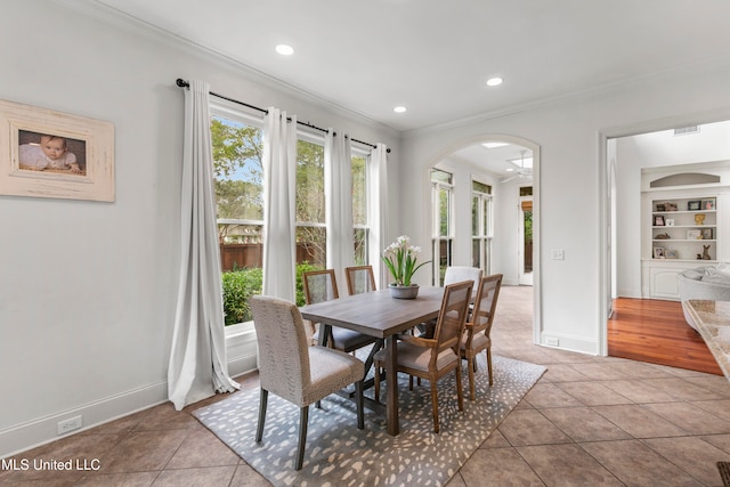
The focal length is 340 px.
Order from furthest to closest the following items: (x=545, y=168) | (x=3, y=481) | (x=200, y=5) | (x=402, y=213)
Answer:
(x=402, y=213), (x=545, y=168), (x=200, y=5), (x=3, y=481)

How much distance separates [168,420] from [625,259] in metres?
8.40

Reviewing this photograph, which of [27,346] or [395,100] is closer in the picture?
[27,346]

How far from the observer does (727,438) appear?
2.20 meters

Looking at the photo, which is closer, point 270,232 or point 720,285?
point 270,232

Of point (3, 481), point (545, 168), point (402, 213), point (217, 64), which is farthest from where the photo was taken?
point (402, 213)

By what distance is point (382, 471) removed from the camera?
1908mm

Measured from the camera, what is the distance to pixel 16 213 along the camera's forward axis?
210 centimetres

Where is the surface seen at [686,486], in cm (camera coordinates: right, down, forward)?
(167, 126, 179)

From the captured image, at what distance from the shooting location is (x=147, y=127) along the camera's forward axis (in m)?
2.65

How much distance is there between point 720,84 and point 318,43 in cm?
366

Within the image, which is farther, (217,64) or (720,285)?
(720,285)

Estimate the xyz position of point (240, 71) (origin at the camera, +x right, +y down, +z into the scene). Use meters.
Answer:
(-1.17, -1.62, 3.23)

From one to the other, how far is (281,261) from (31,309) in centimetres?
180

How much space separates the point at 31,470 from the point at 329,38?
3.44m

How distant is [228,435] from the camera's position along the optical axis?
2.28 meters

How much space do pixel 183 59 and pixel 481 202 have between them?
719 centimetres

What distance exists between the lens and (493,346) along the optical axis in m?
4.12

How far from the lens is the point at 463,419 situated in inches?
96.5

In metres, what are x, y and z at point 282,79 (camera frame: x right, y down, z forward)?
(-0.84, -1.66, 3.48)

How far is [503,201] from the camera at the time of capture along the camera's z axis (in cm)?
930

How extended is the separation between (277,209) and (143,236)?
1.17m

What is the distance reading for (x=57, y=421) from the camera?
2240mm
